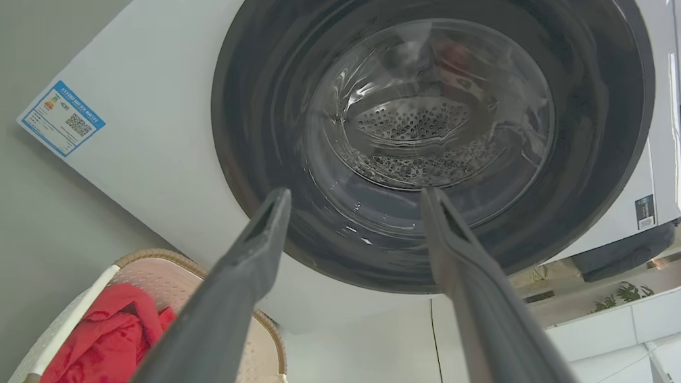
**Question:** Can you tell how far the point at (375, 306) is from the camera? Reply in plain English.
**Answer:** Seen from the camera, the point at (375, 306) lies at a depth of 57 centimeters.

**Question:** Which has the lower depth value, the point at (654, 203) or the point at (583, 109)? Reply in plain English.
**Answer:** Between the point at (654, 203) and the point at (583, 109), the one that comes first in depth is the point at (583, 109).

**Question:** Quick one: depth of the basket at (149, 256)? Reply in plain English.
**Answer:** The distance from the camera to the basket at (149, 256) comes out to 41 centimeters.

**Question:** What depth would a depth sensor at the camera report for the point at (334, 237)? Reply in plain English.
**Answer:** The camera sees the point at (334, 237) at a depth of 47 centimeters.

